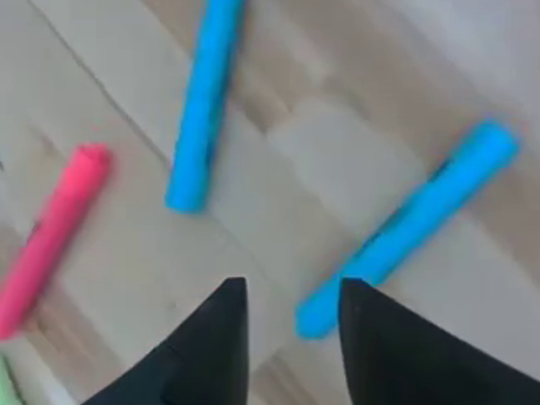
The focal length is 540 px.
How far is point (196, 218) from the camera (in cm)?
26.4
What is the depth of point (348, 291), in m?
0.101
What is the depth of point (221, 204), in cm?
25.9
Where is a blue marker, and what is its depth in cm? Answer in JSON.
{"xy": [489, 150], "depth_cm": 20.8}
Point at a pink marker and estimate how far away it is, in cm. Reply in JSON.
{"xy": [85, 173], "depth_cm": 26.4}
